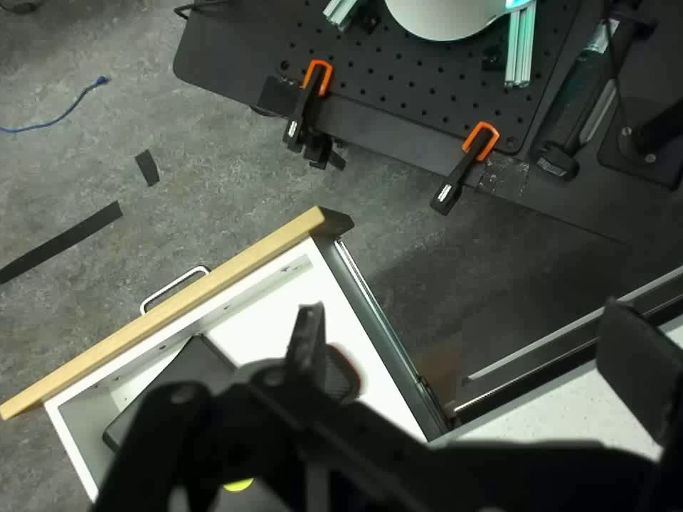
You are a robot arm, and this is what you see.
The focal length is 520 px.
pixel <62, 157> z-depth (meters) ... 1.574
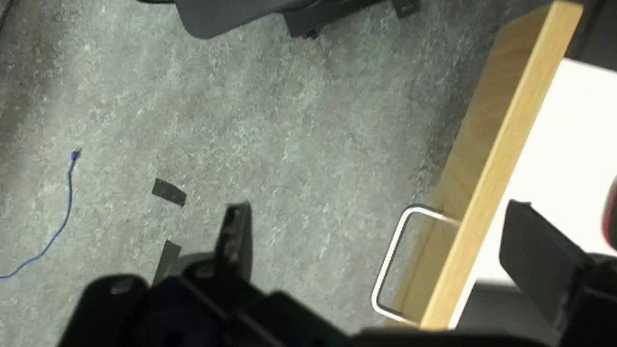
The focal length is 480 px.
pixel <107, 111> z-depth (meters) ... 1.284
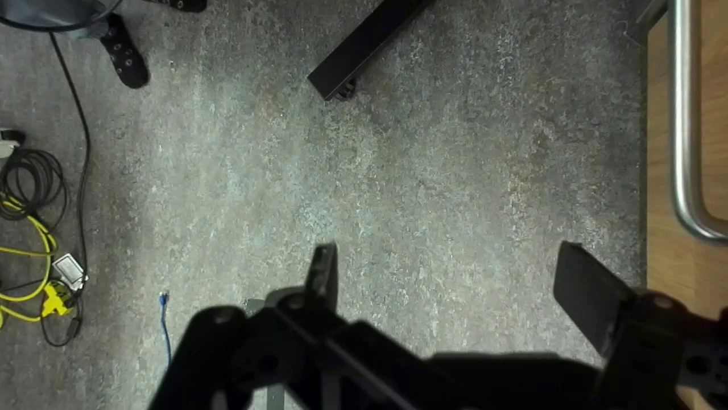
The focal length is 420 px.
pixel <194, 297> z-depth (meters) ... 1.124
